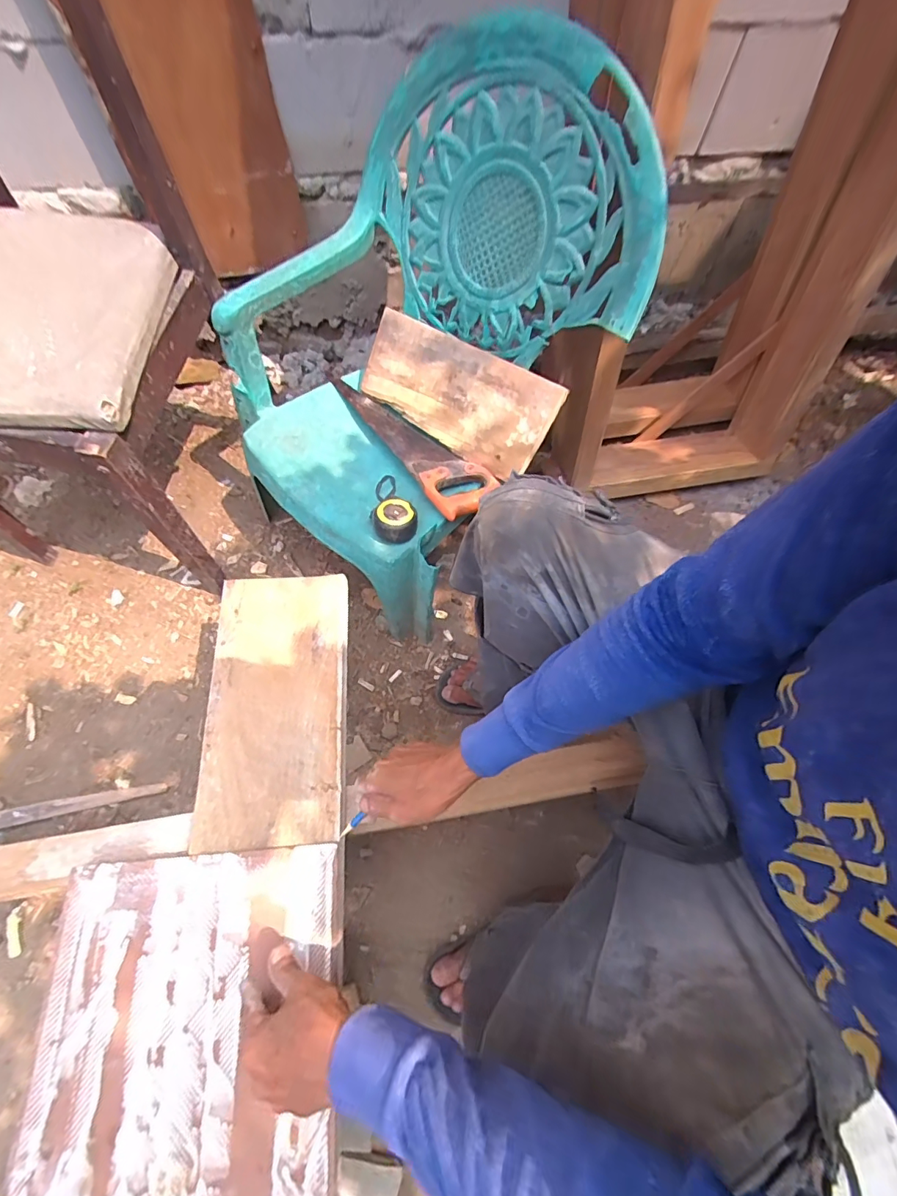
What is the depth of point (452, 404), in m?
0.853
